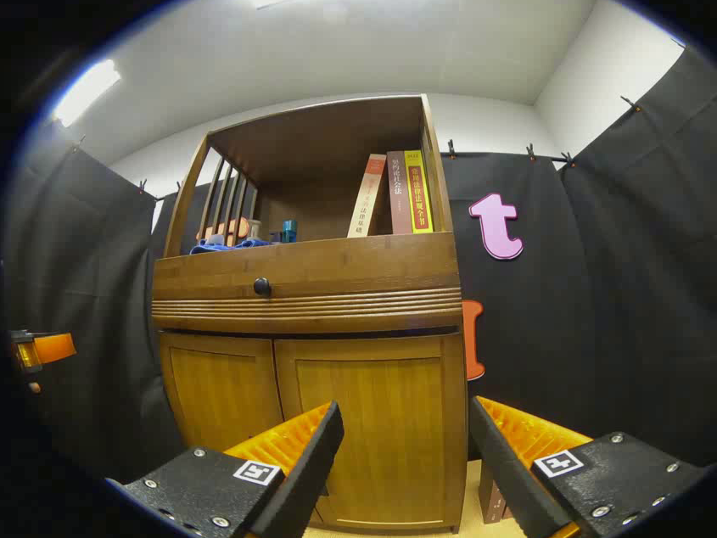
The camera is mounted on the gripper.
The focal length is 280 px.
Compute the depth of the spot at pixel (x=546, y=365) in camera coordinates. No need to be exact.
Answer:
It's about 51 cm away.
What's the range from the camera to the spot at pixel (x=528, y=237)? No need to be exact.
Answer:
60 cm, roughly.
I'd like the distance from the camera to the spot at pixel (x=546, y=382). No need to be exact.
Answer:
The depth is 50 cm.
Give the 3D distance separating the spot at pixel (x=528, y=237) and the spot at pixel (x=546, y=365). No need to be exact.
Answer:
It's about 38 cm.
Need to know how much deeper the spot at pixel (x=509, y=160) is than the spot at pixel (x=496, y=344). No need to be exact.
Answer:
11 cm farther.
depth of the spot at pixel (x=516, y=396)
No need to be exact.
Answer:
About 50 cm.
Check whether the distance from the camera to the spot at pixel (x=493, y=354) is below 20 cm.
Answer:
no
